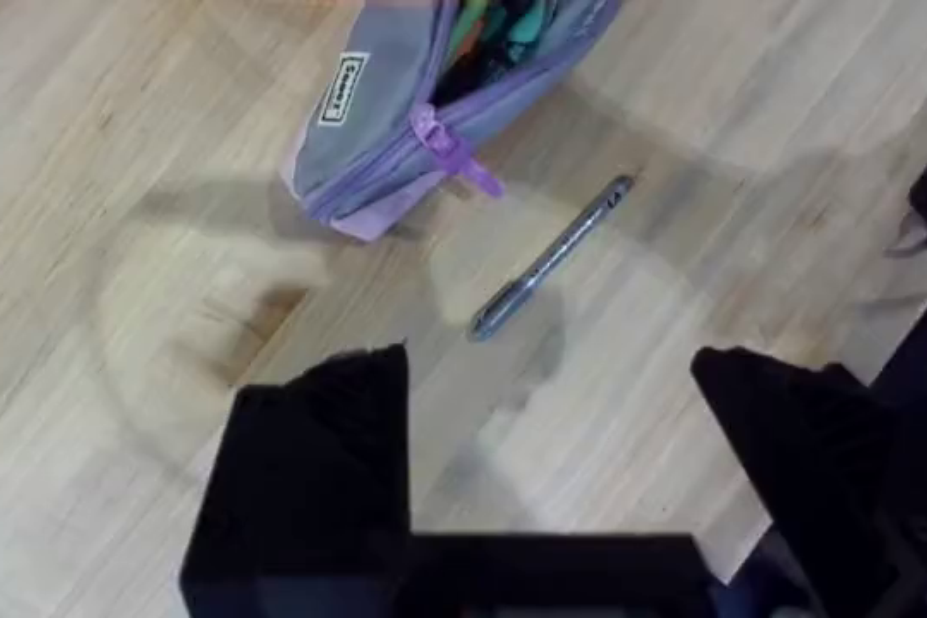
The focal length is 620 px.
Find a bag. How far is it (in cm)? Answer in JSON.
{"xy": [387, 145], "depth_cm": 29.1}
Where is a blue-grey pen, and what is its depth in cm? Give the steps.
Position in the image: (515, 292)
Opposite edges: (470, 338), (630, 177)
Apparent size = √((630 − 470)² + (338 − 177)²) = 227 px
True size ≈ 14.5 cm
Depth = focal length × true size ÷ apparent size = 620 × 14.5 ÷ 227 = 39.6 cm
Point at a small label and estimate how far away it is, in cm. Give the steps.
Position in the image: (352, 59)
Opposite edges: (329, 124), (356, 52)
Apparent size = √((356 − 329)² + (124 − 52)²) = 77 px
True size ≈ 4.1 cm
Depth = focal length × true size ÷ apparent size = 620 × 4.1 ÷ 77 = 33.0 cm
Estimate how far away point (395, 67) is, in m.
0.298
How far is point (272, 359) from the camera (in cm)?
37.7
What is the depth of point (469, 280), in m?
0.395
